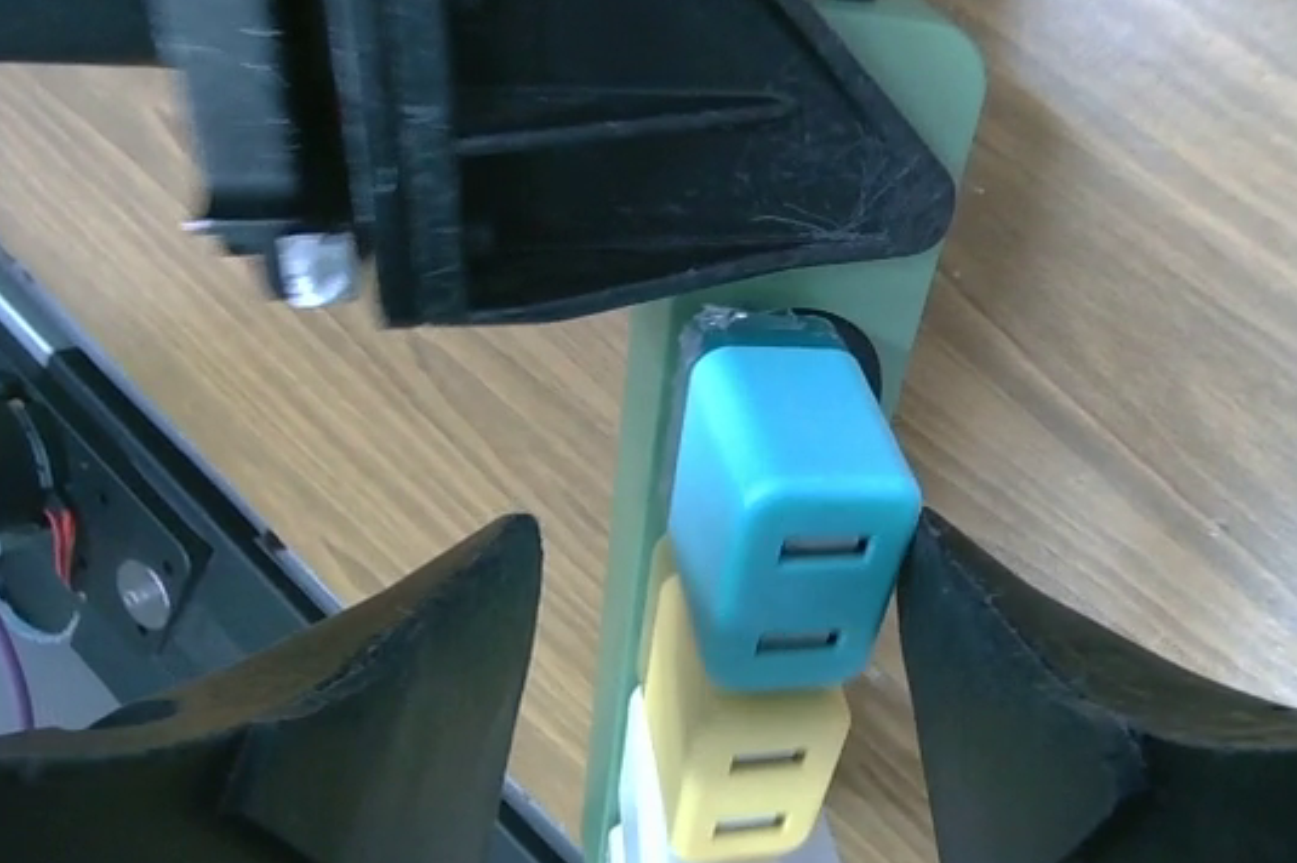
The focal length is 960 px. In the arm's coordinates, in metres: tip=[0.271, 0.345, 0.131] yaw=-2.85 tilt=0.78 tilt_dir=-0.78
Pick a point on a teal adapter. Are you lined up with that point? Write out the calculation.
Teal adapter: at (796, 498)
Going straight down, the gripper lands at: (715, 530)
Error right in the image: about 0.020 m
Error up in the image: about 0.013 m
Image right, in the arm's axes = (cos(yaw), sin(yaw)) = (cos(-2.85), sin(-2.85)) = (-0.958, -0.287)
Image up, in the arm's axes = (-sin(yaw), cos(yaw)) = (0.287, -0.958)
Move = error right * image right + error up * image up = 0.020 * (-0.958, -0.287) + 0.013 * (0.287, -0.958) = (-0.015, -0.018) m
Target = tip + move = (0.271, 0.345) + (-0.015, -0.018) = (0.256, 0.327) m
Length of the move = sqrt((-0.015)^2 + (-0.018)^2) = 0.023 m
Lined up (within 0.02 m)? 0.023 >= 0.02, so no
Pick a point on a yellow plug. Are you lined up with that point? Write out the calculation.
Yellow plug: at (747, 762)
Going straight down, the gripper lands at: (715, 530)
Error right in the image: about 0.007 m
Error up in the image: about -0.036 m
Image right, in the arm's axes = (cos(yaw), sin(yaw)) = (cos(-2.85), sin(-2.85)) = (-0.958, -0.287)
Image up, in the arm's axes = (-sin(yaw), cos(yaw)) = (0.287, -0.958)
Move = error right * image right + error up * image up = 0.007 * (-0.958, -0.287) + (-0.036) * (0.287, -0.958) = (-0.017, 0.032) m
Target = tip + move = (0.271, 0.345) + (-0.017, 0.032) = (0.254, 0.377) m
Length of the move = sqrt((-0.017)^2 + 0.032^2) = 0.036 m
Lined up (within 0.02 m)? 0.036 >= 0.02, so no
